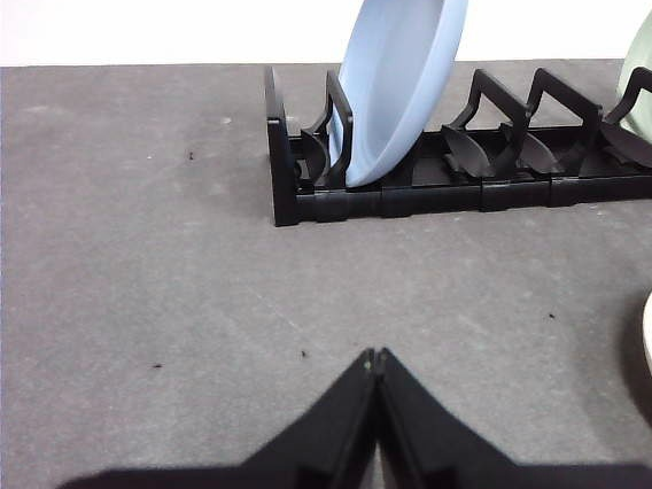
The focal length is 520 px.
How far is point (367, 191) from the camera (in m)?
0.378
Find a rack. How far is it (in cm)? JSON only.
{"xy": [455, 155], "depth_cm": 44.6}
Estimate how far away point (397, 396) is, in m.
0.102
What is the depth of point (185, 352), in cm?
27.1
